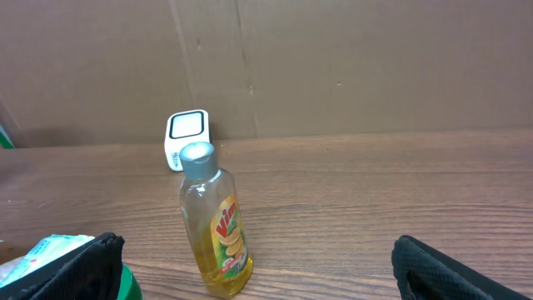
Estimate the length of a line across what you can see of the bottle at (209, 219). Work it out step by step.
Actual size ≈ 5.2 cm
Opposite edges: (186, 225), (240, 213)
Size in pixels = √((240 − 186)² + (225 − 213)²) = 55 px
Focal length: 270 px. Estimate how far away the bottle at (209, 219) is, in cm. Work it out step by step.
Depth = focal length × actual size ÷ size in pixels = 270 × 5.2 ÷ 55 = 25.5 cm
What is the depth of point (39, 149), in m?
0.795
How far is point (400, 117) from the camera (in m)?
0.569
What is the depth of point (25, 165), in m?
0.692
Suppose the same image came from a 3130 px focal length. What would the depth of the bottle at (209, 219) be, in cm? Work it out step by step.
Depth = focal length × actual size ÷ size in pixels = 3130 × 5.2 ÷ 55 = 295.9 cm
